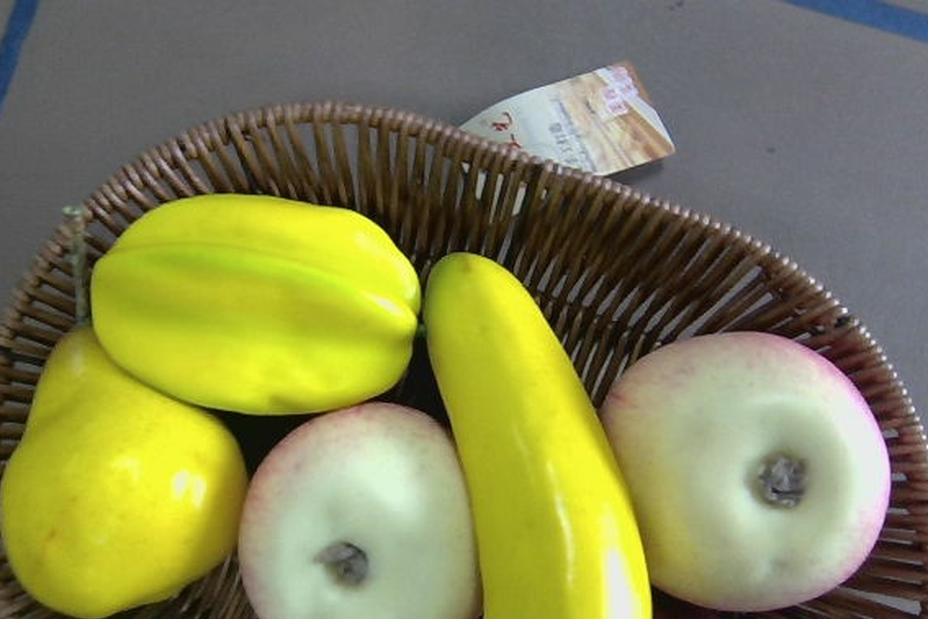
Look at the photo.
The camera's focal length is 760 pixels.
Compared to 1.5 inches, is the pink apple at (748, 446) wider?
Yes
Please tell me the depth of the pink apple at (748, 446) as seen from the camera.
Estimated at 7.7 inches.
